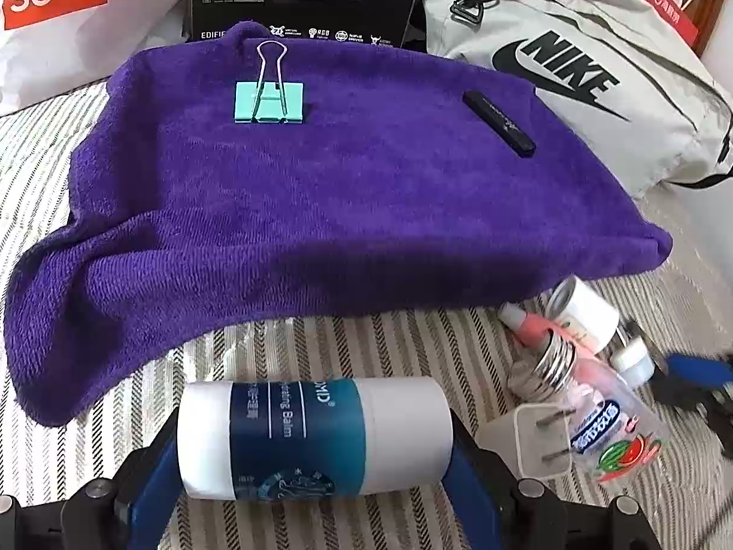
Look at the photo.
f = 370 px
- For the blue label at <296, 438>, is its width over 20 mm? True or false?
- True.
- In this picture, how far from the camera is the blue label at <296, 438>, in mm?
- 90 mm.
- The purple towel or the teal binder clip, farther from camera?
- The teal binder clip.
